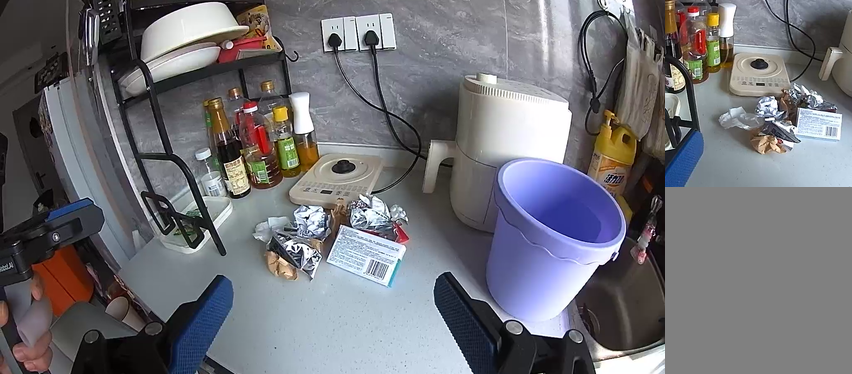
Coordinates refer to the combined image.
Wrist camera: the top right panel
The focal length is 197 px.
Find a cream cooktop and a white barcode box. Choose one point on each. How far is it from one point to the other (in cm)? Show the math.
Cream cooktop: at (759, 78), depth ≈ 57.2 cm
White barcode box: at (819, 124), depth ≈ 42.9 cm
Offset in the image plane ≈ 18.0 cm
Depth offset = 57.2 − 42.9 = 14.3 cm
Distance = √(offset in the image plane² + depth offset²) = √(18.0² + 14.3²) = 23.0 cm
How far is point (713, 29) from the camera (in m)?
0.548
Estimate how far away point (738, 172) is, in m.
0.332
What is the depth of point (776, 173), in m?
0.342
